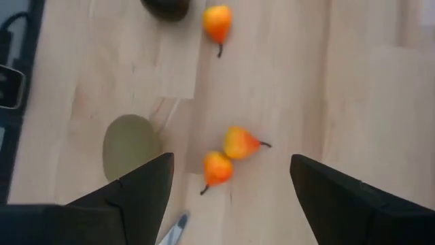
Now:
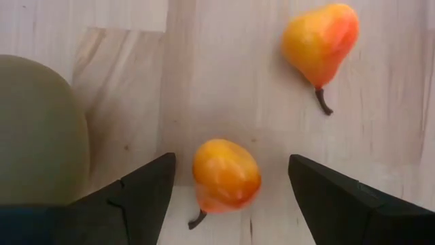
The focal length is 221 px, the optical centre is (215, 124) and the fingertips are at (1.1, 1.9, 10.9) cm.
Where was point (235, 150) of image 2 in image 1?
[221, 156]
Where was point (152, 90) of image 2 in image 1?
[186, 126]
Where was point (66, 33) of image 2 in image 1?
[147, 98]
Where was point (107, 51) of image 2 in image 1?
[165, 107]
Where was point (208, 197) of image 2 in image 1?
[210, 177]
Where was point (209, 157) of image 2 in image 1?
[210, 158]
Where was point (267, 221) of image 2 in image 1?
[239, 192]
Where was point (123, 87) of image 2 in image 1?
[172, 124]
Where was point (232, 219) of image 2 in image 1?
[222, 189]
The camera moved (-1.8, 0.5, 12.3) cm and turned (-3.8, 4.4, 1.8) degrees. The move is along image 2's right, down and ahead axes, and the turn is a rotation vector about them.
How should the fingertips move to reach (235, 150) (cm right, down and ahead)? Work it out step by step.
Same point in image 1: (221, 156)
Lens distortion: small
Without the rotation = (221, 156) rotated by (3.8, -4.4, -1.8) degrees = (205, 141)
Parallax in x = 205 - 235 = -30 px
Pixels from centre = 205 - 215 = -10 px
Depth = (focal length * move right - pixels from centre * move ahead) / parallax = (221 * (-1.8) - (-10) * 12.3) / (-30) = (-397.8 - (-123)) / (-30) = -274.8 / (-30) = 9.2 cm
Right of the camera = (x - centre x) * depth / focal length = (235 - 215) * 9.2 / 221 = 0.8 cm
Down from the camera = (y - centre y) * depth / focal length = (150 - 124) * 9.2 / 221 = 1.1 cm
From the fingertips = (right, down, depth) - fingertips = (0.8, 1.1, 9.2) - (1.1, 1.9, 10.9) = (-0.3, -0.8, -1.7) cm
Would the fingertips close on that exact spot? maybe
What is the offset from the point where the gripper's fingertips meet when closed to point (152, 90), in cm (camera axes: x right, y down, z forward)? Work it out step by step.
Same point in image 1: (186, 126)
Lens distortion: small
Without the rotation = (186, 126) rotated by (3.8, -4.4, -1.8) degrees = (168, 112)
Parallax in y = 112 - 90 = 22 px
Pixels from centre = 112 - 124 = -12 px
Depth = (focal length * move down - pixels from centre * move ahead) / parallax = (221 * 0.5 - (-12) * 12.3) / 22 = (110.5 - (-147.6)) / 22 = 258.1 / 22 = 11.7 cm
Right of the camera = (x - centre x) * depth / focal length = (152 - 215) * 11.7 / 221 = -3.3 cm
Down from the camera = (y - centre y) * depth / focal length = (90 - 124) * 11.7 / 221 = -1.8 cm
From the fingertips = (right, down, depth) - fingertips = (-3.3, -1.8, 11.7) - (1.1, 1.9, 10.9) = (-4.4, -3.7, 0.8) cm
Would the fingertips close on that exact spot? no
